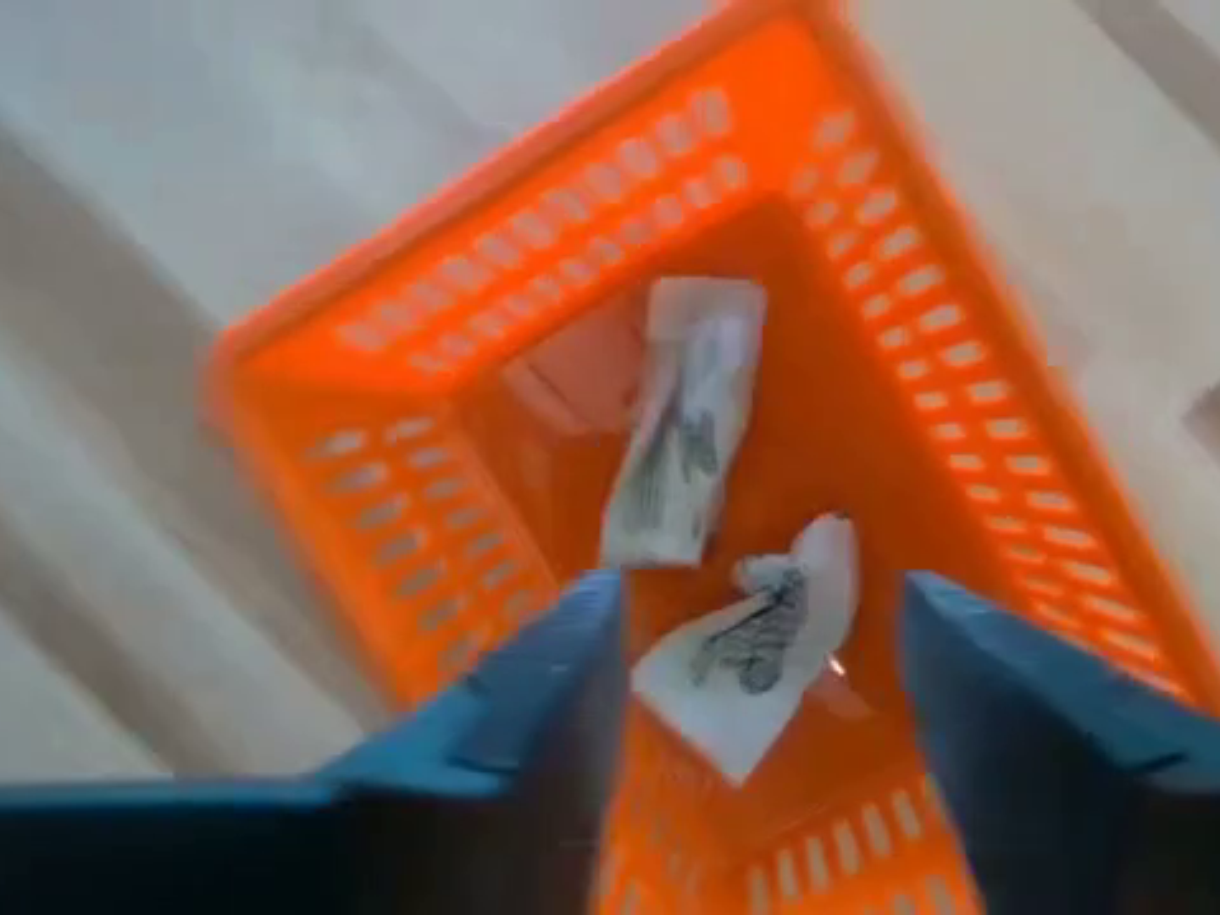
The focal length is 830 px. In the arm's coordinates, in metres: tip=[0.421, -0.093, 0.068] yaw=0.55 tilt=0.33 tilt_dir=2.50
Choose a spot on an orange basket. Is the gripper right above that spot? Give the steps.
Orange basket: at (423, 385)
Spot straight below the gripper: (781, 530)
Gap right in the image ≈ -0.073 m
Gap up in the image ≈ 0.032 m
Image right, in the arm's axes = (cos(yaw), sin(yaw)) = (cos(0.55), sin(0.55)) = (0.853, 0.523)
Image up, in the arm's axes = (-sin(yaw), cos(yaw)) = (-0.523, 0.853)
Move = gap right × image right + gap up × image up = -0.073 × (0.853, 0.523) + 0.032 × (-0.523, 0.853) = (-0.079, -0.011) m
Goal = tip + move = (0.421, -0.093) + (-0.079, -0.011) = (0.342, -0.104) m
Distance to move = √((-0.079)² + (-0.011)²) = 0.080 m
Lined up (within 0.02 m)? 0.080 ≥ 0.02, so no
